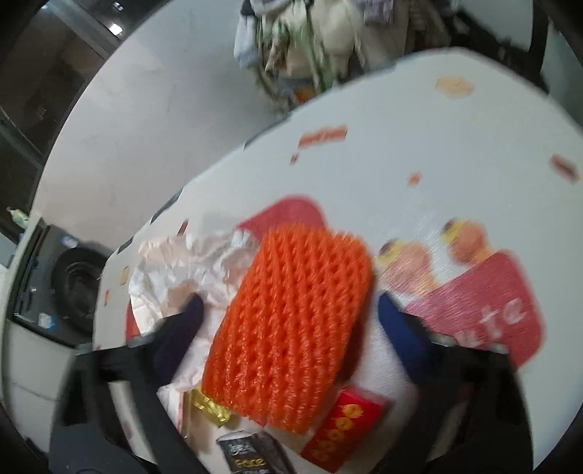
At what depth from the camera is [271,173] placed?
0.26 meters

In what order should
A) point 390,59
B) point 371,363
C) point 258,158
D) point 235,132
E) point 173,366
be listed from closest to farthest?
point 173,366 < point 371,363 < point 258,158 < point 390,59 < point 235,132

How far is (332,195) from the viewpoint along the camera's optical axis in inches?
7.69

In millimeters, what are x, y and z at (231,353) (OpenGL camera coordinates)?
(-29, -57, -94)

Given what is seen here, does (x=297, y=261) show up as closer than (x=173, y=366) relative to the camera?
No

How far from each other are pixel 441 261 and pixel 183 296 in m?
0.17

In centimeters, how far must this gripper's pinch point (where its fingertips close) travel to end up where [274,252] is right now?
2.8

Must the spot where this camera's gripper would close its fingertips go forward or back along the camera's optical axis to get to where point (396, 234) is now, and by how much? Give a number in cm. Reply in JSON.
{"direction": "forward", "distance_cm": 2.0}

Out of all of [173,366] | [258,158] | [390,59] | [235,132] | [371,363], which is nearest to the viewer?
[173,366]

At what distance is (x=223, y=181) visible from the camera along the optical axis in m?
0.31

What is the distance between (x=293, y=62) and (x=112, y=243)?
50.06 inches

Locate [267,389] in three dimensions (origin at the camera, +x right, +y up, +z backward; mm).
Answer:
(-11, -71, -84)

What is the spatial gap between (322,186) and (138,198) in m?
1.08

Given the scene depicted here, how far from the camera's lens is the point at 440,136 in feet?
0.53

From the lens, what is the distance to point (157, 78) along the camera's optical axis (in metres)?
0.62

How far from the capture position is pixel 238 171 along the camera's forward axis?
0.30m

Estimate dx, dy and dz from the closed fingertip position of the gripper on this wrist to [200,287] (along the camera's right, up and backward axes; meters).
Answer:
(-0.062, 0.001, -0.008)

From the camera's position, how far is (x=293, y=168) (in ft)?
0.79

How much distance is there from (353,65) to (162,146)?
2.757 ft

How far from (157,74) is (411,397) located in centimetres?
109.0

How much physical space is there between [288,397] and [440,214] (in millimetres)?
150

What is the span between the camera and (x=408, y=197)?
156mm

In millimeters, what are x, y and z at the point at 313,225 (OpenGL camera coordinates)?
(19, 7, -191)

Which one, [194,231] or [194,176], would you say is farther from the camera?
[194,176]

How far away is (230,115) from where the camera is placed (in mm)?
868

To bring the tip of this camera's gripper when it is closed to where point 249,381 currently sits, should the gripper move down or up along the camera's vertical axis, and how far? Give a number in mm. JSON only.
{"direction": "down", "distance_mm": 32}

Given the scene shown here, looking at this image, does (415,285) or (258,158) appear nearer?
(415,285)
